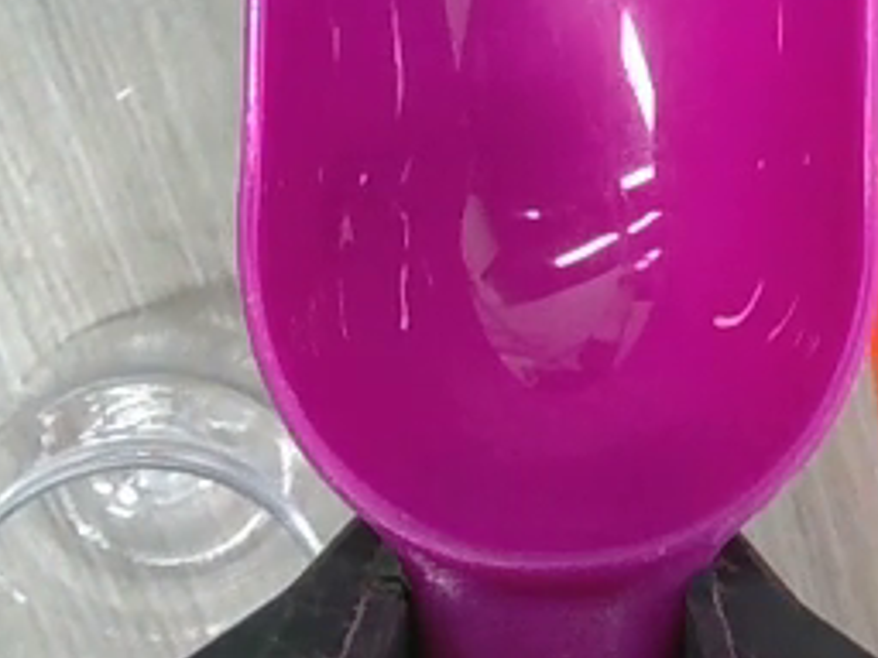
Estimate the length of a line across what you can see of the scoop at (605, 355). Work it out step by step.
Actual size ≈ 5.2 cm
Opposite edges: (257, 352), (860, 358)
Size in pixels = sqrt((860 - 257)^2 + (358 - 352)^2) = 603 px
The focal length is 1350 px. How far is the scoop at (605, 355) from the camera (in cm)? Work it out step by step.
Depth = focal length * actual size / size in pixels = 1350 * 5.2 / 603 = 11.6 cm
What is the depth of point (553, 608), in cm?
11.1
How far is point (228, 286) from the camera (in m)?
0.33
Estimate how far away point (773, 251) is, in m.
0.13
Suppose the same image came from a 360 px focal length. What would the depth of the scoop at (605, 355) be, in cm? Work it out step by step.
Depth = focal length * actual size / size in pixels = 360 * 5.2 / 603 = 3.1 cm
